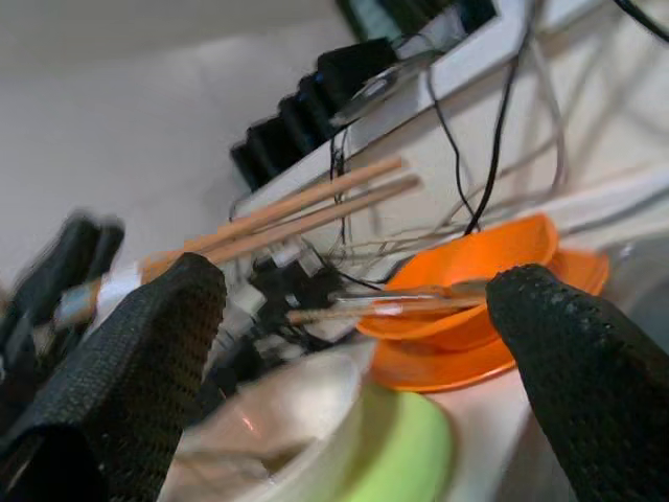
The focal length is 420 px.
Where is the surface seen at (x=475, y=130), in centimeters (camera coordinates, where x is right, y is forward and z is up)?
(16.0, 47.5, 13.4)

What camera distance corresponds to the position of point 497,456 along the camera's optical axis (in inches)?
9.84

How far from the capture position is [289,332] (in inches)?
24.99

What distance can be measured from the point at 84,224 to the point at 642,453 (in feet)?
0.87

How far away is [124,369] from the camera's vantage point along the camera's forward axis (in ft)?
0.20

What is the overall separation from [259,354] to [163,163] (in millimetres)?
470

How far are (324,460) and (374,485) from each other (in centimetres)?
4.9

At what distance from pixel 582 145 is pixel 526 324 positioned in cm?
41.9

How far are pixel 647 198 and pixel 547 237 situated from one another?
14.7cm

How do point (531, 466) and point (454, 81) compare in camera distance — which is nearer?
point (531, 466)

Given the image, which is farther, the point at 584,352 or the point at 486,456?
the point at 486,456

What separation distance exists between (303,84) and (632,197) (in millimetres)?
483

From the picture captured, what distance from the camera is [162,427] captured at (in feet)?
0.23

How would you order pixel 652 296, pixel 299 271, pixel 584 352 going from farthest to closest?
pixel 299 271
pixel 652 296
pixel 584 352

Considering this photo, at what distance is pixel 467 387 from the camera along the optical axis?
0.32 metres

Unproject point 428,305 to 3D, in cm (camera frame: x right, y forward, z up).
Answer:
(8.5, 38.3, -5.3)

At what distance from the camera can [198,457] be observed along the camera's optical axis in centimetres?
32.4

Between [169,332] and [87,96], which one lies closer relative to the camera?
[169,332]

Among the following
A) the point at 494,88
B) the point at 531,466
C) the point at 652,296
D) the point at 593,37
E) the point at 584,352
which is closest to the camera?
the point at 584,352

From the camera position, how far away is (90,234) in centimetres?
24.3

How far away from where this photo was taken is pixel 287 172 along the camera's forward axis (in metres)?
0.71

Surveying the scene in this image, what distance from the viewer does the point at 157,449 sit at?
6.7 centimetres

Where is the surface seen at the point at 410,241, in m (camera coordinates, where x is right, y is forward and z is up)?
(0.111, 0.613, 0.010)
